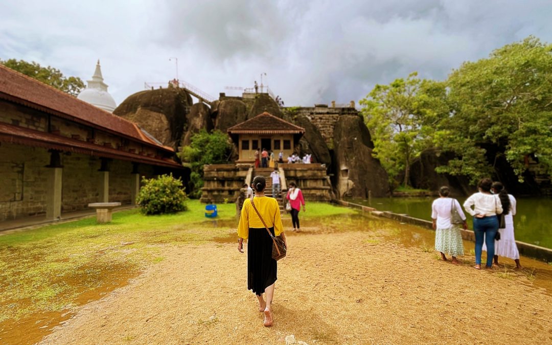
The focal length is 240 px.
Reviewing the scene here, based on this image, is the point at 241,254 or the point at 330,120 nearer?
the point at 241,254

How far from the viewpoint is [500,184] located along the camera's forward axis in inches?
171

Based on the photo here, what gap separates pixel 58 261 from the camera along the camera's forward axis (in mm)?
4961

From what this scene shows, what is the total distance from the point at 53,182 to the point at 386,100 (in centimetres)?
2653

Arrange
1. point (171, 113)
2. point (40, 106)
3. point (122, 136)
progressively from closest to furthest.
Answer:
point (40, 106), point (122, 136), point (171, 113)

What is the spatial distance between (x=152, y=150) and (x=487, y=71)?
26122 millimetres

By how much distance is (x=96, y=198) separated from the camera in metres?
14.5

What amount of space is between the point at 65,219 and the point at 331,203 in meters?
14.5

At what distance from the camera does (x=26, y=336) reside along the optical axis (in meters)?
2.62

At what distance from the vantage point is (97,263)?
4871 mm

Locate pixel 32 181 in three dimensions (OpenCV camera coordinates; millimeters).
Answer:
(-11082, 396, 11023)

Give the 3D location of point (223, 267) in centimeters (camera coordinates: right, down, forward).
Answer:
(-102, 182, 464)

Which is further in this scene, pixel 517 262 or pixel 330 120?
pixel 330 120

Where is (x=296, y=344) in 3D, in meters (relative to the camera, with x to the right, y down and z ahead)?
(0.20, 1.69, 2.37)

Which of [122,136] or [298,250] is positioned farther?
[122,136]

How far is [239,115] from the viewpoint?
2803 centimetres

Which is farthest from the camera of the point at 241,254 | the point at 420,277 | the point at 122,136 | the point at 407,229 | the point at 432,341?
the point at 122,136

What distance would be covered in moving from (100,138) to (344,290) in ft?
53.5

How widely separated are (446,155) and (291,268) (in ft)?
92.0

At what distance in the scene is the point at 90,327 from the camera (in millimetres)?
2744

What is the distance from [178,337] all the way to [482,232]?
5.31 m

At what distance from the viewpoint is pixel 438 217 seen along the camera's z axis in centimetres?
503

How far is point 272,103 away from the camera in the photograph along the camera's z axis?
27.8 meters
